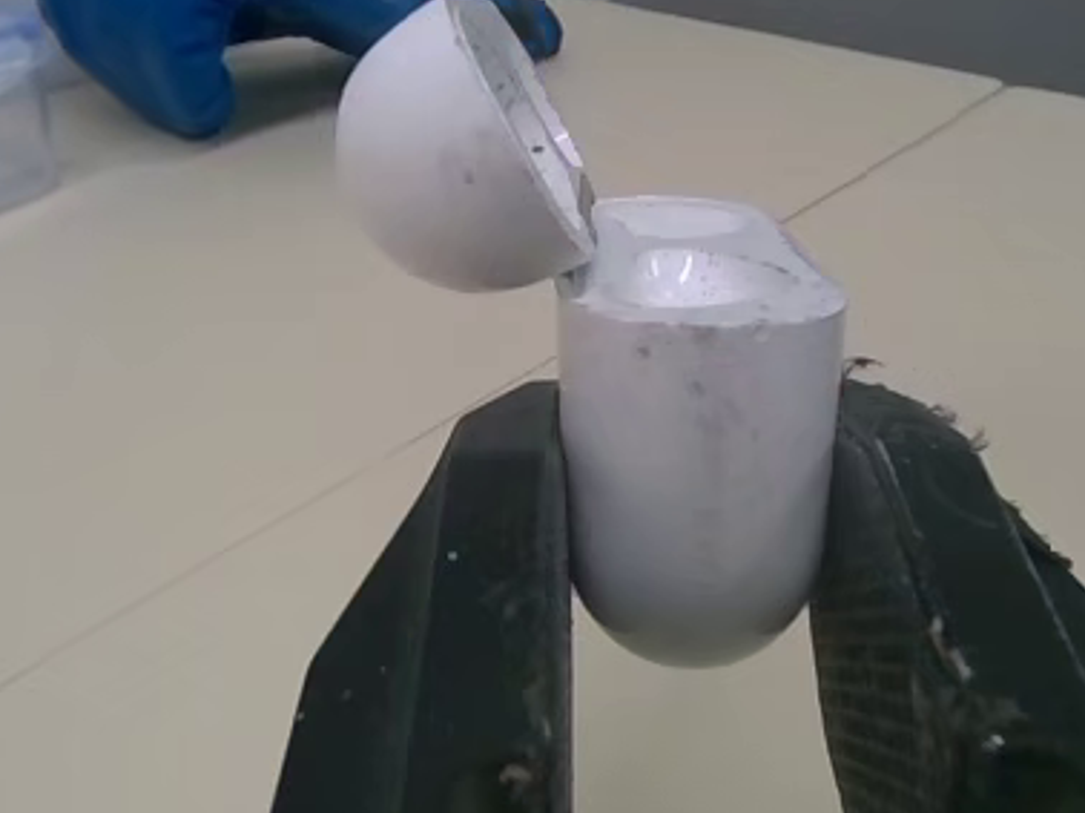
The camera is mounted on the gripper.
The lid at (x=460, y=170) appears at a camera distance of 0.07m.
